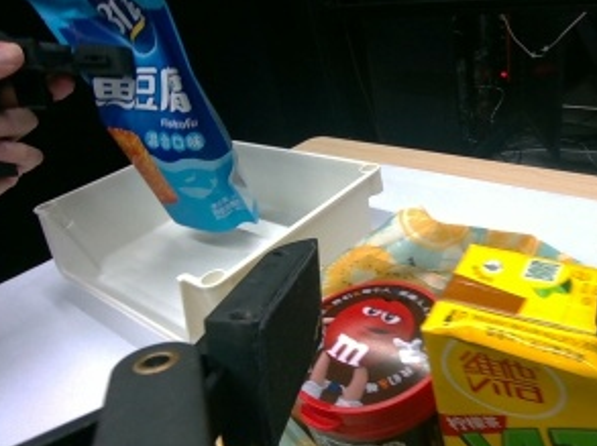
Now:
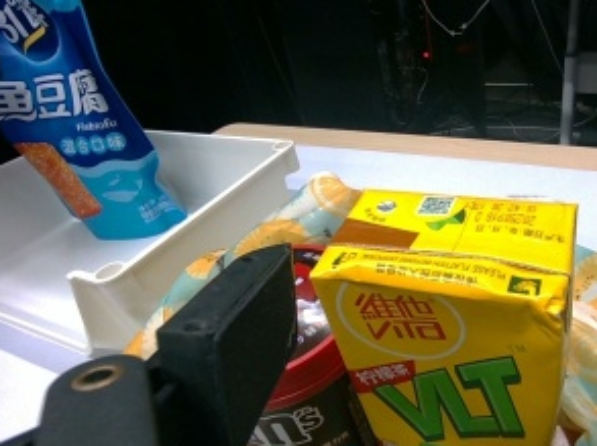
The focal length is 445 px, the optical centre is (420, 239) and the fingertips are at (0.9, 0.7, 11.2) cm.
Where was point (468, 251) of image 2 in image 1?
[576, 325]
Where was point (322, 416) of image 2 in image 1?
out of view
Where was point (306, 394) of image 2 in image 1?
[397, 430]
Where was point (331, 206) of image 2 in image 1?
[417, 237]
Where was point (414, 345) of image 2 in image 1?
[510, 402]
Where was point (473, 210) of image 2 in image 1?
[580, 281]
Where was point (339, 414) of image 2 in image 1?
out of view
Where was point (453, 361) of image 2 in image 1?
[547, 424]
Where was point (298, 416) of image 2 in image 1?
out of view
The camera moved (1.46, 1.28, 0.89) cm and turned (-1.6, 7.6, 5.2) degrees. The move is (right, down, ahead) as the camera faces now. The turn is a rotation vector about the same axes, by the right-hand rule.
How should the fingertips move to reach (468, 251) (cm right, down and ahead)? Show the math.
Same point in image 1: (576, 325)
Lens distortion: small
With the camera's turn undone = (576, 325) rotated by (1.6, -7.6, -5.2) degrees = (518, 298)
Disparity in x = 518 - 468 = 50 px
Pixels from centre = 518 - 420 = 98 px
Depth = (focal length × move right - pixels from centre × move ahead) / disparity = (445 × 1.46 - 98 × 0.89) / 50 = (649.7 - 87.22) / 50 = 562.48 / 50 = 11.2 cm
Right of the camera = (x - centre x) × depth / focal length = (468 - 420) × 11.2 / 445 = 1.2 cm
Down from the camera = (y - centre y) × depth / focal length = (251 - 239) × 11.2 / 445 = 0.3 cm
Offset = (right, down, depth) - fingertips = (1.2, 0.3, 11.2) - (0.9, 0.7, 11.2) = (0.3, -0.4, 0.0) cm
If I closed now, would that point be between the fingertips? yes
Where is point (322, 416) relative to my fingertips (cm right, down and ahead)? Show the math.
Same point in image 1: out of view, so can't triangulate
Estimated depth ≈ 14.9 cm
Right of the camera = (x - centre x) × depth / focal length = (322 - 420) × 14.9 / 445 = -3.3 cm
Down from the camera = (y - centre y) × depth / focal length = (416 - 239) × 14.9 / 445 = 5.9 cm
Offset = (right, down, depth) - fingertips = (-3.3, 5.9, 14.9) - (0.9, 0.7, 11.2) = (-4.2, 5.2, 3.7) cm
If I closed now, would that point be between the fingertips? no
